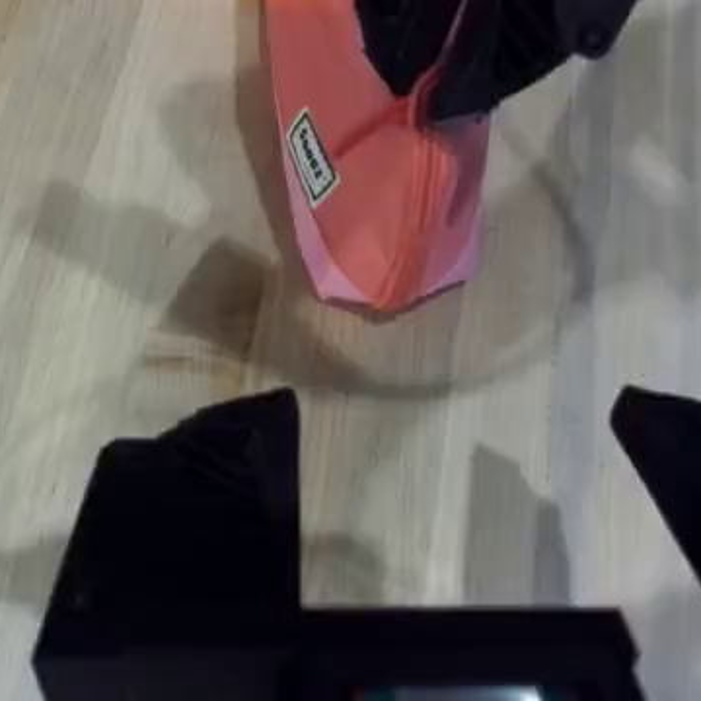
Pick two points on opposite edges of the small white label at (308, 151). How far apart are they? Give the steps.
Actual size: about 3.6 cm
Opposite edges: (296, 118), (325, 195)
Size in pixels = sqrt((325 - 296)^2 + (195 - 118)^2) = 82 px
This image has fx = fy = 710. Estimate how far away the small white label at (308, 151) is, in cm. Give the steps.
Distance from the camera = focal length * actual size / size in pixels = 710 * 3.6 / 82 = 31.2 cm
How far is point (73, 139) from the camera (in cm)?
33.2
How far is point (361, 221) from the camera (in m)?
0.277
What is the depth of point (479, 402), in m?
0.319
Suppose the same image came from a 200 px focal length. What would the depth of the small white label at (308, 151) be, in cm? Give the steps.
Distance from the camera = focal length * actual size / size in pixels = 200 * 3.6 / 82 = 8.8 cm
